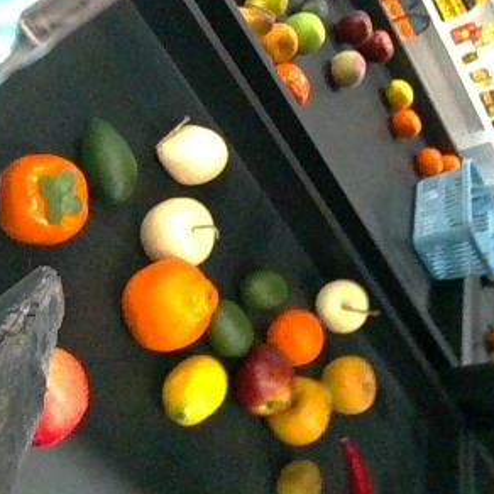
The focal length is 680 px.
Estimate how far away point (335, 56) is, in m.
1.512
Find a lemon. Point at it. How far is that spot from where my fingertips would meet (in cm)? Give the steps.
Where the fingertips would meet: pixel (324, 293), depth ≈ 10.2 cm
Lemon: pixel (195, 388), depth ≈ 70.9 cm
Ahead = object depth - fingertip depth = 70.9 - 10.2 = 60.7 cm
Right of the fingertips ≈ -8.2 cm
Down from the fingertips ≈ 22.8 cm
Distance = √(ahead² + right² + down²) = √(60.7² + (-8.2)² + 22.8²) = 65.4 cm
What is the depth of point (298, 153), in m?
1.151
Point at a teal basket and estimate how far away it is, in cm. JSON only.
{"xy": [459, 241], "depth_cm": 160.9}
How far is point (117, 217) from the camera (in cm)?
75.5
